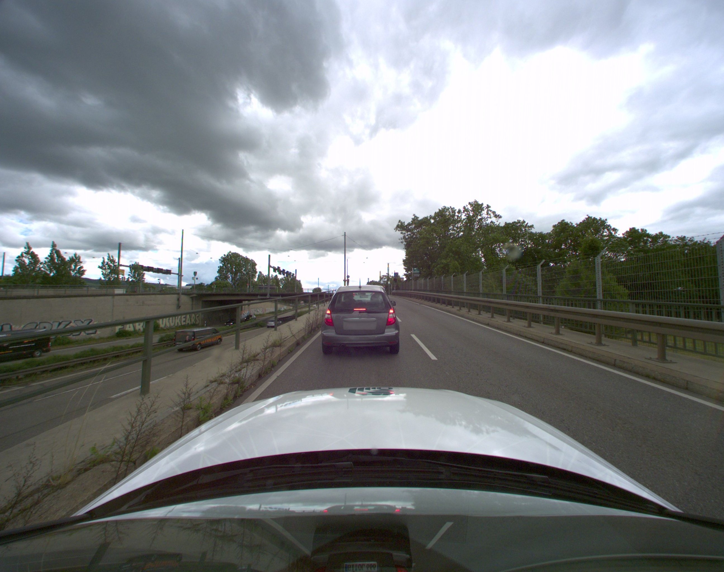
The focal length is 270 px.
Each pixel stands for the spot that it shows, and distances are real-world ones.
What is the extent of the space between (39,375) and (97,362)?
3449 millimetres

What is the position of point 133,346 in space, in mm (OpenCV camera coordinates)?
(-19638, 5157, 22750)

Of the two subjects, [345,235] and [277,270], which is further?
[277,270]

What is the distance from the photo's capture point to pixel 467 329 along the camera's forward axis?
9.37 metres

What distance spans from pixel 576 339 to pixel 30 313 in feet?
146

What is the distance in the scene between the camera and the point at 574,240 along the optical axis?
180 feet

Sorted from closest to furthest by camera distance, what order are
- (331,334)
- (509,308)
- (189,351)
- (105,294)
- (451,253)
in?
(331,334) < (509,308) < (189,351) < (451,253) < (105,294)

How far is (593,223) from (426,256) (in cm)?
4156

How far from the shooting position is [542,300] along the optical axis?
941 cm

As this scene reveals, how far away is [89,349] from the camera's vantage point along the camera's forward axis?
27.9 metres

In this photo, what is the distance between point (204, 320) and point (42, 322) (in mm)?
29208

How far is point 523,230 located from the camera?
5780 cm

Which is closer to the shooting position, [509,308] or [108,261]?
[509,308]

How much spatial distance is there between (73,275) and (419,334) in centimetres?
5826

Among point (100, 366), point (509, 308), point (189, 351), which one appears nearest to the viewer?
point (509, 308)

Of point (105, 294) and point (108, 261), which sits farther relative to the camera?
point (108, 261)

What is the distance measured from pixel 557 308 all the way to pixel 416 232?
34684mm

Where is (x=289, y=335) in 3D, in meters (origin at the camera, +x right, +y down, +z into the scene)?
(-2.20, 1.43, 7.67)

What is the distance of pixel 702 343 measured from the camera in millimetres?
4828

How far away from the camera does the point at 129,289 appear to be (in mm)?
49710

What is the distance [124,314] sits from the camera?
127ft

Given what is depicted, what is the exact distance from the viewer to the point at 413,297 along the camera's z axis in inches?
1191

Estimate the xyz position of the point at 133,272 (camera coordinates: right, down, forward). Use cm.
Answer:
(-4633, -228, 5366)
